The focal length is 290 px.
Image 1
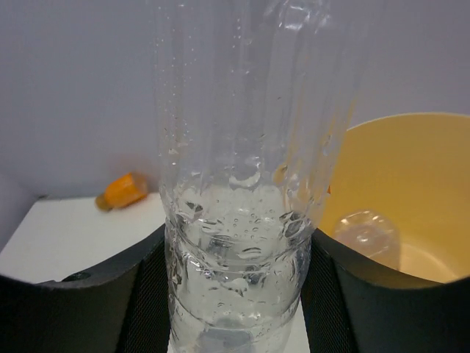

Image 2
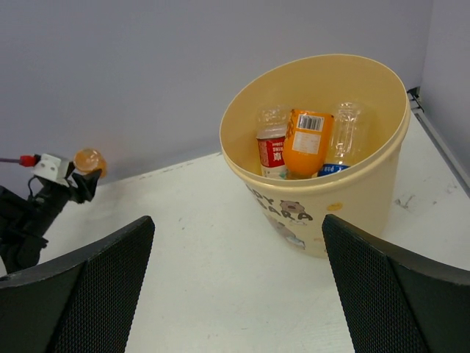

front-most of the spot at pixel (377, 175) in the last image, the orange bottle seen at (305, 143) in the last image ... the spot at pixel (377, 175) in the last image
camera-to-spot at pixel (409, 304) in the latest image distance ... 7.6 cm
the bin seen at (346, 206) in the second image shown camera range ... 34.1 cm
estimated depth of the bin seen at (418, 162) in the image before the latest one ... 33.2 cm
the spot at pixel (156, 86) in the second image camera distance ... 63.2 cm
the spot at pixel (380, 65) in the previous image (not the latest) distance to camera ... 42.7 cm
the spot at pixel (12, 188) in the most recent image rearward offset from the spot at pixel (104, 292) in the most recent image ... 79.4 cm
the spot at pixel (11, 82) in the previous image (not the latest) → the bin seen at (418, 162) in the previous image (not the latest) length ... 68.7 cm
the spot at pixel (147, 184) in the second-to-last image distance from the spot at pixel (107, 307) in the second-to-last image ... 68.0 cm
